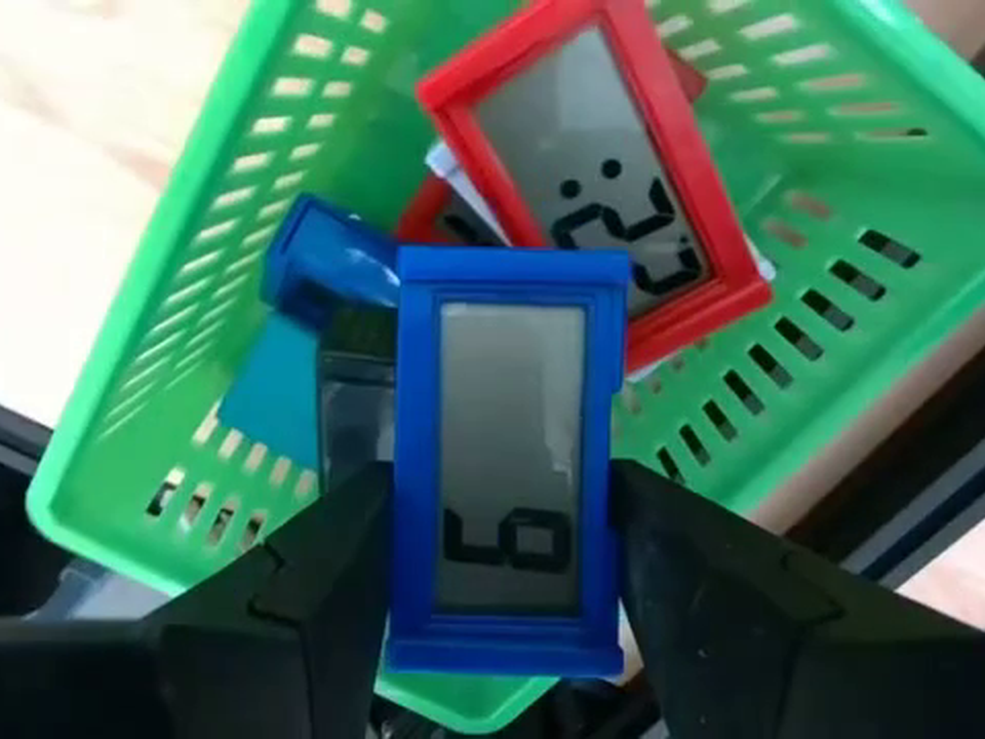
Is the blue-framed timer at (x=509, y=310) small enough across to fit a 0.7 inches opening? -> Nope
